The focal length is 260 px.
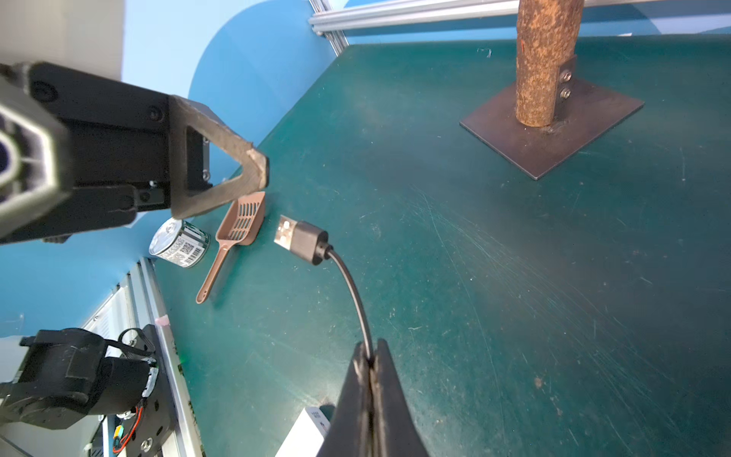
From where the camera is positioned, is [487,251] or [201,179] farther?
[487,251]

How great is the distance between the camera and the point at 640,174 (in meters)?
0.260

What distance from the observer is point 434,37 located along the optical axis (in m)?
0.546

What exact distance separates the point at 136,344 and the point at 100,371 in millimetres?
104

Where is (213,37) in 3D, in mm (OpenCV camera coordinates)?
(-330, -355, 554)

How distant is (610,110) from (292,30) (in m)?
0.673

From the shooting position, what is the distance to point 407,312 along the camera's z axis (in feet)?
0.941

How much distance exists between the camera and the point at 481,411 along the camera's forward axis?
21.9cm

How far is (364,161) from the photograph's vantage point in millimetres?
448

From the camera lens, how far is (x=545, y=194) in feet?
0.948

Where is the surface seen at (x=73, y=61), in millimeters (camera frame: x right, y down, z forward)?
(-135, -65, 118)

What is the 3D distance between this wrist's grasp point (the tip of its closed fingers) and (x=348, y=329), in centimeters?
22.6

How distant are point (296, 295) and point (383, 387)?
0.312 meters

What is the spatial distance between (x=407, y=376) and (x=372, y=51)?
665mm

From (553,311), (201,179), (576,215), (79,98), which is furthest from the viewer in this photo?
(576,215)

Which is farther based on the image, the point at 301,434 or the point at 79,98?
the point at 301,434

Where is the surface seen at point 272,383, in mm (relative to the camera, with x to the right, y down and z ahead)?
(-115, 193, 313)

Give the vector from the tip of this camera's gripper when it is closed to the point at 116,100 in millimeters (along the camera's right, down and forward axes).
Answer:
(-127, -104, 34)

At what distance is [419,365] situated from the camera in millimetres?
256

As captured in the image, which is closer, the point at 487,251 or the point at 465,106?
the point at 487,251

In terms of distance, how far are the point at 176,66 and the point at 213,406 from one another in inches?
23.14

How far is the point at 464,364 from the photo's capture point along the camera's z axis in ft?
0.791

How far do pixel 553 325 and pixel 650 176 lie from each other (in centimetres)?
17.5

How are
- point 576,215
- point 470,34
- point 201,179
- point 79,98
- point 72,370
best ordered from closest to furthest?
point 79,98, point 201,179, point 576,215, point 72,370, point 470,34

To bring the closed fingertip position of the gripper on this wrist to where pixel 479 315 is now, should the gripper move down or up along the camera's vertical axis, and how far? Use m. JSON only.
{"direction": "down", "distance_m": 0.044}

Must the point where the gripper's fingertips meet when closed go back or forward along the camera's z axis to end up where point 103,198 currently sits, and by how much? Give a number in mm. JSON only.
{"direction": "forward", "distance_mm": 34}

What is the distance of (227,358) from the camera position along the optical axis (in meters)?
0.360
